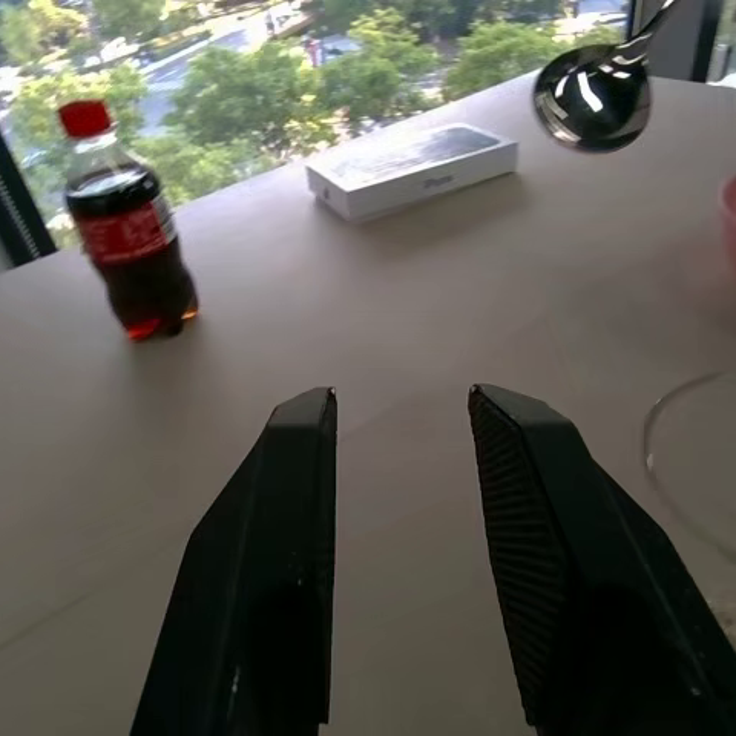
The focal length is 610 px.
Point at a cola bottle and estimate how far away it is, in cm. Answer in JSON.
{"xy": [115, 203], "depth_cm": 33.3}
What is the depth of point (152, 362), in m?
0.37
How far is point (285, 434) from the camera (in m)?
0.08
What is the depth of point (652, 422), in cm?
27.3
